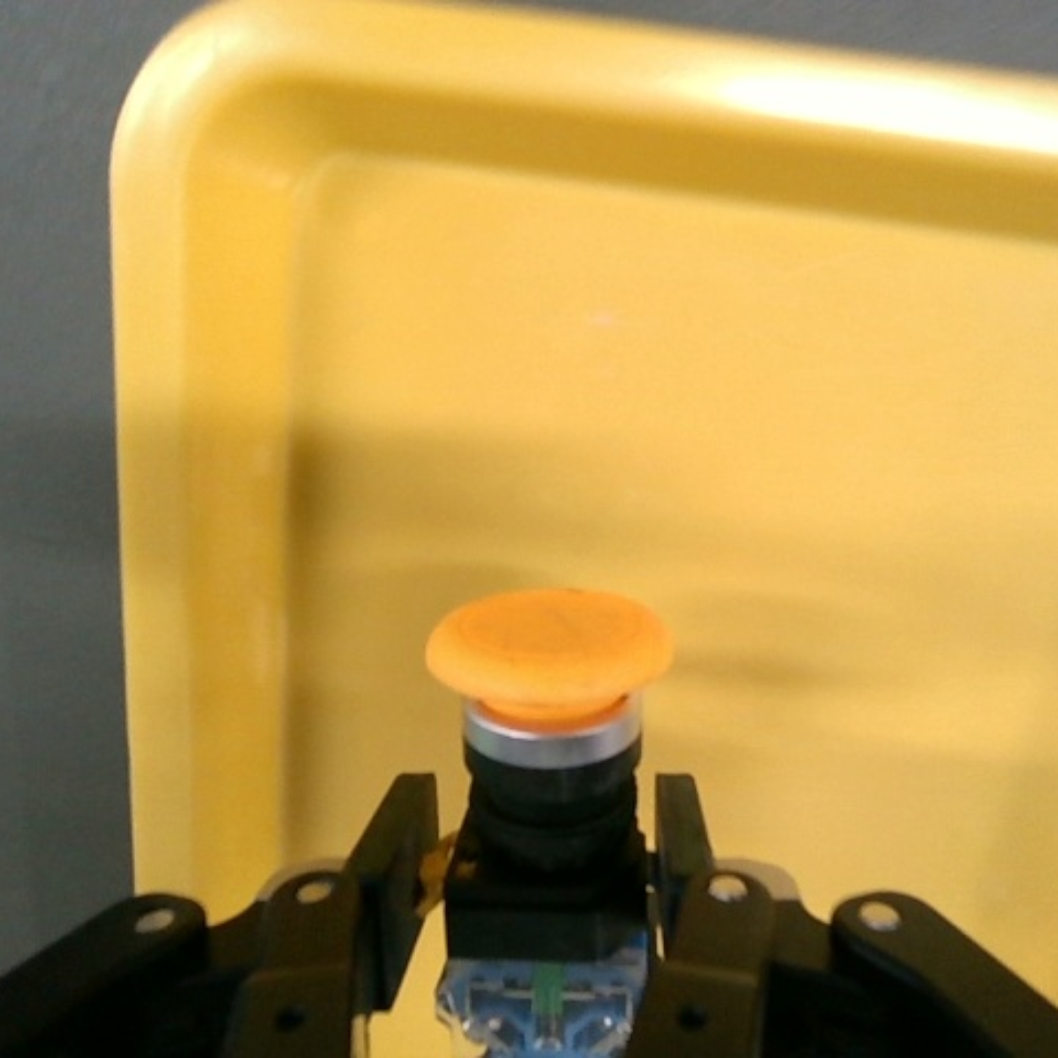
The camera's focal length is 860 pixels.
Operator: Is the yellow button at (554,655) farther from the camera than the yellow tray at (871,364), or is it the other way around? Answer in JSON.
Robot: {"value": "yellow tray"}
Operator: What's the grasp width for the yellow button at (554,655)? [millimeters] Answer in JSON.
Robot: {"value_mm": 39}
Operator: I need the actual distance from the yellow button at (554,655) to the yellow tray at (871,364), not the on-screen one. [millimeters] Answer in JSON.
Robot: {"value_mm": 105}
